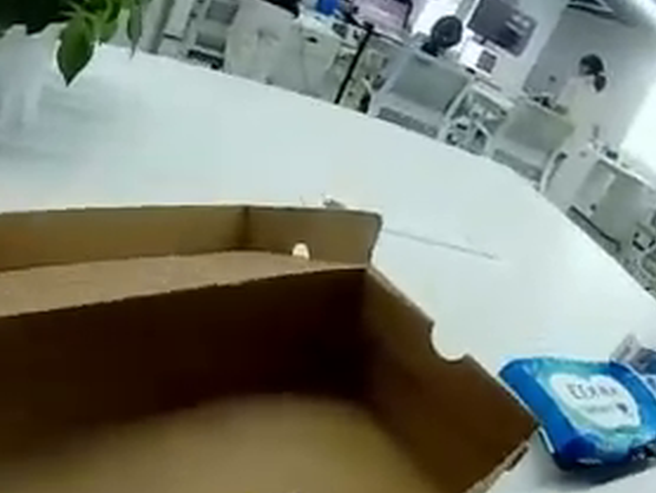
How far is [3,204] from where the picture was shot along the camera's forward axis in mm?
383

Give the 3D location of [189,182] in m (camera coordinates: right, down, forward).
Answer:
(-0.156, -0.071, 0.541)

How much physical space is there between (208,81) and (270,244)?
647mm

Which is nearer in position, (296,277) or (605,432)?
(296,277)

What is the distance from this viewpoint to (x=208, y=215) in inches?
16.30

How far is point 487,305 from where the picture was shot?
543 millimetres

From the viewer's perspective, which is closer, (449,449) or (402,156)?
(449,449)

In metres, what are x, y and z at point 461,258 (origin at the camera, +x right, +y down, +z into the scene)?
(0.174, 0.015, 0.634)

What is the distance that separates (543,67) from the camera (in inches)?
213.41

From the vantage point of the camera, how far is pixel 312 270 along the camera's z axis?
298mm

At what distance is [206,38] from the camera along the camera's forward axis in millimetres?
2872

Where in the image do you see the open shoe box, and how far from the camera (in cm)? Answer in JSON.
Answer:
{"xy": [159, 418], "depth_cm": 26.8}

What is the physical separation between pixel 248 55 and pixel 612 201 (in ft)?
10.45

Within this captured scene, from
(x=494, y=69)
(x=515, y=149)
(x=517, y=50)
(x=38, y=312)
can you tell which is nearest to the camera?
(x=38, y=312)

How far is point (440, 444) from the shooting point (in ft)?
0.95

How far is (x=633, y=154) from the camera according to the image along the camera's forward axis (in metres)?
4.35

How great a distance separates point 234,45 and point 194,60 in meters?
0.35

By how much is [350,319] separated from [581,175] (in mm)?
4010
